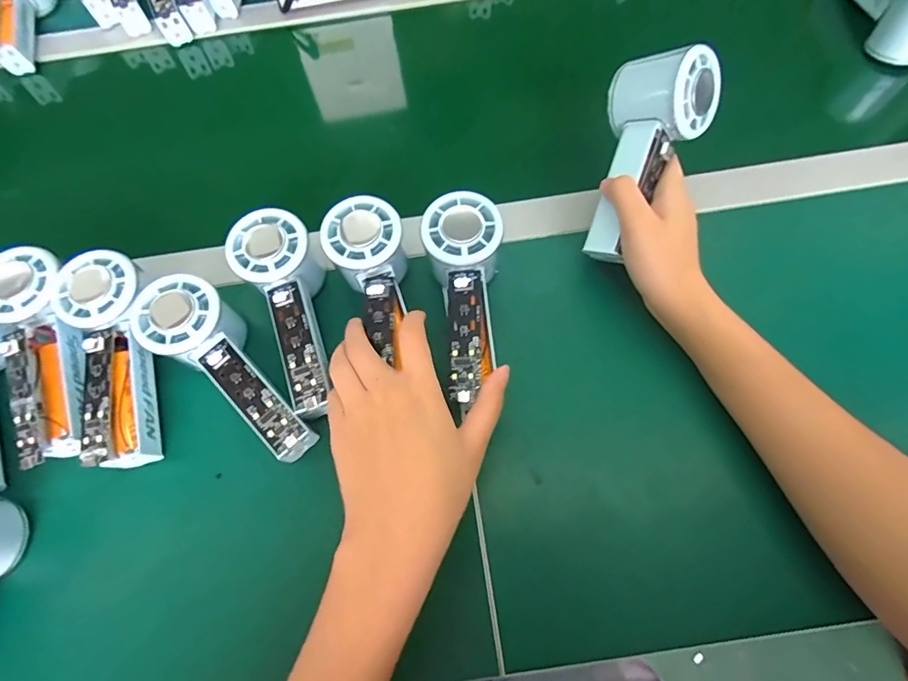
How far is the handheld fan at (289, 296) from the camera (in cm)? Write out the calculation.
Endpoints: (240, 219), (326, 413)
Physical size ≈ 15.9 cm
Size in the image = √((326 - 240)² + (413 - 219)²) = 212 px
Focal length ≈ 460 px
Distance = focal length · physical size / size in the image = 460 · 15.9 / 212 = 34.5 cm
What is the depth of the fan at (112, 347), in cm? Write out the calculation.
Endpoints: (88, 251), (124, 468)
Physical size ≈ 15.6 cm
Size in the image = √((124 - 88)² + (468 - 251)²) = 220 px
Distance = focal length · physical size / size in the image = 460 · 15.6 / 220 = 32.6 cm
